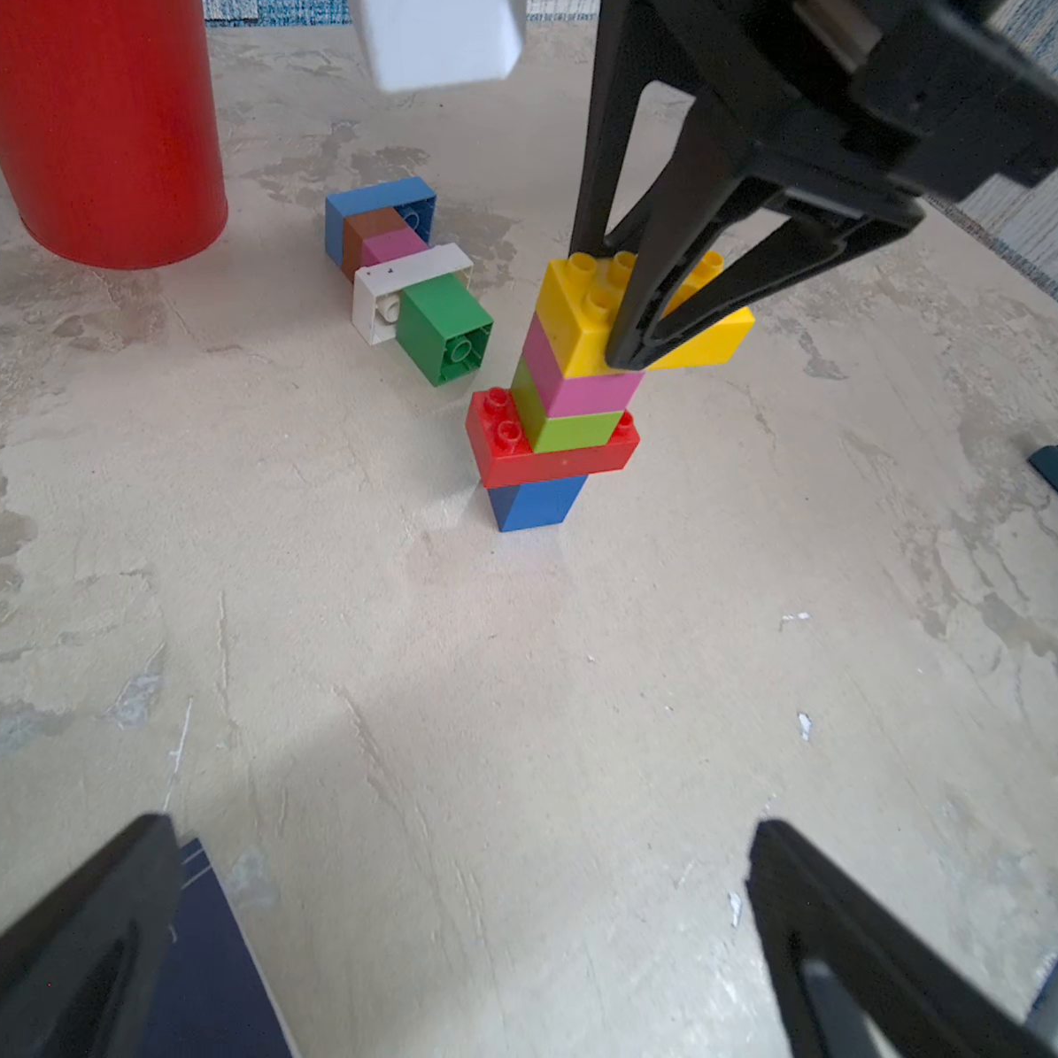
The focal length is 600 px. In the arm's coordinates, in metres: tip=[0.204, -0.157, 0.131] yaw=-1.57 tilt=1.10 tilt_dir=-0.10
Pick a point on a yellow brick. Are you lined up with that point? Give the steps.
Yellow brick: at (583, 289)
Going straight down, the gripper lands at: (398, 903)
Error right in the image ≈ 0.035 m
Error up in the image ≈ 0.145 m
Image right, in the arm's axes = (cos(yaw), sin(yaw)) = (cos(-1.57), sin(-1.57)) = (0.001, -1.000)
Image up, in the arm's axes = (-sin(yaw), cos(yaw)) = (1.000, 0.001)
Move = error right × image right + error up × image up = 0.035 × (0.001, -1.000) + 0.145 × (1.000, 0.001) = (0.145, -0.035) m
New position = tip + move = (0.204, -0.157) + (0.145, -0.035) = (0.349, -0.192) m
Distance to move = √(0.145² + (-0.035)²) = 0.149 m
Lined up (within 0.02 m)? 0.149 ≥ 0.02, so no
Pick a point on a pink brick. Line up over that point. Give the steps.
Pink brick: at (589, 396)
Going straight down, the gripper lands at: (398, 903)
Error right in the image ≈ 0.046 m
Error up in the image ≈ 0.131 m
Image right, in the arm's axes = (cos(yaw), sin(yaw)) = (cos(-1.57), sin(-1.57)) = (0.001, -1.000)
Image up, in the arm's axes = (-sin(yaw), cos(yaw)) = (1.000, 0.001)
Move = error right × image right + error up × image up = 0.046 × (0.001, -1.000) + 0.131 × (1.000, 0.001) = (0.131, -0.046) m
New position = tip + move = (0.204, -0.157) + (0.131, -0.046) = (0.335, -0.203) m
Distance to move = √(0.131² + (-0.046)²) = 0.139 m
Lined up to begin with (within 0.02 m)? 0.139 ≥ 0.02, so no
